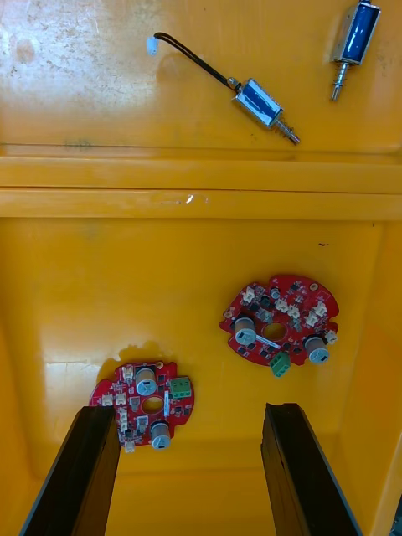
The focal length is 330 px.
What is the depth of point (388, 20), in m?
0.207
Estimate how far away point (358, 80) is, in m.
0.218
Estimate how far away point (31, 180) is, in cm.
16.6
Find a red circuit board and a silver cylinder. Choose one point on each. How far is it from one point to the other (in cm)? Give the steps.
Red circuit board: pixel (263, 310), depth ≈ 25.9 cm
Silver cylinder: pixel (146, 382), depth ≈ 26.2 cm
Difference across the image ≈ 10.9 cm
Depth difference = 26.2 - 25.9 = 0.3 cm
Total distance = √(difference across the image² + depth difference²) = √(10.9² + 0.3²) = 10.9 cm
